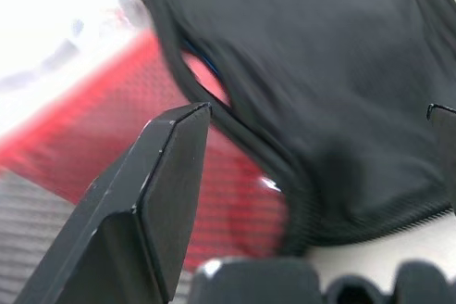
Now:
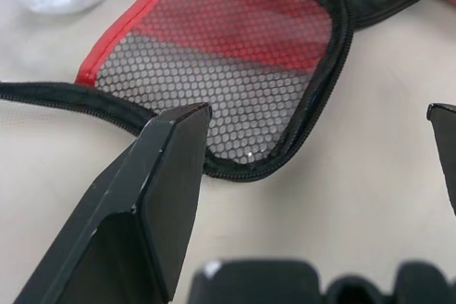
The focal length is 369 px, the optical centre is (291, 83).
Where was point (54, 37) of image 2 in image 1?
out of view
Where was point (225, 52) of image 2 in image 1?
hidden
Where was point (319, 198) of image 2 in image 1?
out of view
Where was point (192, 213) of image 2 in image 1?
on the gripper
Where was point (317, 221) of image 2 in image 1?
out of view
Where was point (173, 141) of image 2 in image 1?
on the gripper
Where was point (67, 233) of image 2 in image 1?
on the gripper
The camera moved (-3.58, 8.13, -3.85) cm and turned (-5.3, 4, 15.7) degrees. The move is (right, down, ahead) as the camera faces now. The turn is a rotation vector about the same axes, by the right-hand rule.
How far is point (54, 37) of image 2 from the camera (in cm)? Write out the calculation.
Same point in image 1: out of view, so can't triangulate
Depth by eye ≈ 19.1 cm
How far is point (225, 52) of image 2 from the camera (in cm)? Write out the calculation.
Same point in image 1: hidden, so can't triangulate
Depth by eye ≈ 17.3 cm
